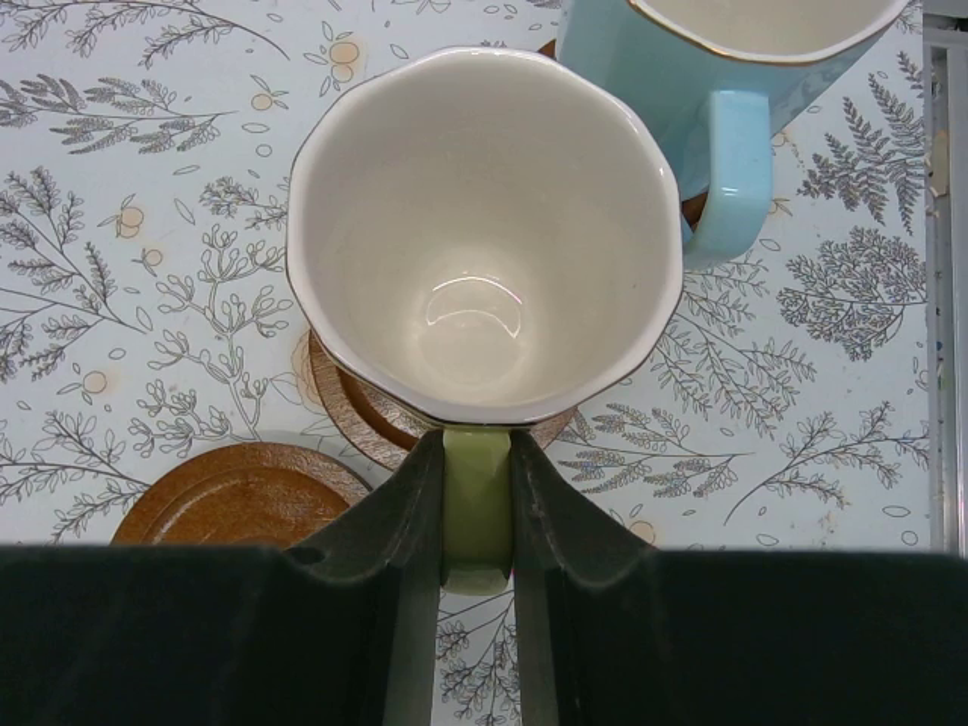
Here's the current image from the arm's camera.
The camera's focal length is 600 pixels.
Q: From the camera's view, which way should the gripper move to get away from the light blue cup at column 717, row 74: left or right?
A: Left
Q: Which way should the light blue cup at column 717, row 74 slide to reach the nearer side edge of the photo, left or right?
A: Right
